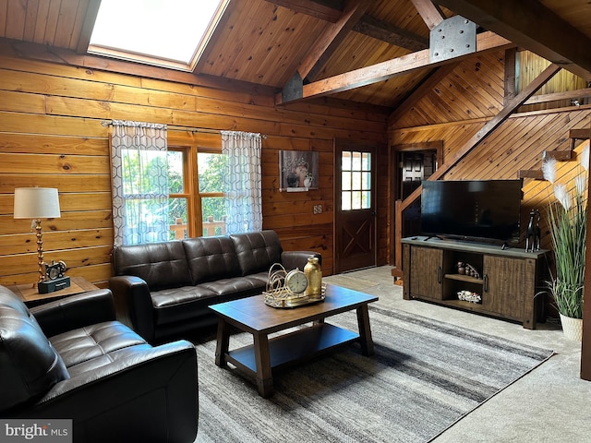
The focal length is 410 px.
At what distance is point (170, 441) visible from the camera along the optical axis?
194cm

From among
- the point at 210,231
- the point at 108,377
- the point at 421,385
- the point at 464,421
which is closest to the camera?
the point at 108,377

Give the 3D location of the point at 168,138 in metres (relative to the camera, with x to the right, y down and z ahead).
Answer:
(-1.40, -0.91, 4.47)

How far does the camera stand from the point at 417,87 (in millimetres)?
6551

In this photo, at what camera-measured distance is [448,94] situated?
6.13 m

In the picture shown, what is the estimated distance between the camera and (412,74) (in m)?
6.18

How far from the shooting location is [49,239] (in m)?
3.83

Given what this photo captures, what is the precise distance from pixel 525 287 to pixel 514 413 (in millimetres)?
1787

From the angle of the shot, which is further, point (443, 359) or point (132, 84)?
point (132, 84)

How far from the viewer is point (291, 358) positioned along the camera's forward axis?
2.93 metres

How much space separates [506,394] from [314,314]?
1.35 meters

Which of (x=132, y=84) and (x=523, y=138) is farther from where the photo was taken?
(x=523, y=138)

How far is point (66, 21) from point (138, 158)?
1.34 meters

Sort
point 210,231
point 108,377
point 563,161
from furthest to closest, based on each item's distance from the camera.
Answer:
point 210,231 > point 563,161 > point 108,377

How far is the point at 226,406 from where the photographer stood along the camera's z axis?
2559 mm

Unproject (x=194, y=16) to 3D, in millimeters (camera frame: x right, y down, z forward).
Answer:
(-1054, -2142, 4223)

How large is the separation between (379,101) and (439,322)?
153 inches

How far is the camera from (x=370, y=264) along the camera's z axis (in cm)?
691

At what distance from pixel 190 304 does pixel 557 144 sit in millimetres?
4668

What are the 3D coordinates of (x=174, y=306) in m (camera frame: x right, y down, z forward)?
(-1.04, 0.73, 3.48)

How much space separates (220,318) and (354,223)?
3880mm

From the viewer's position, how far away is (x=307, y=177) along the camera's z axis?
19.1 ft

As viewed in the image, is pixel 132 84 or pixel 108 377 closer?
pixel 108 377
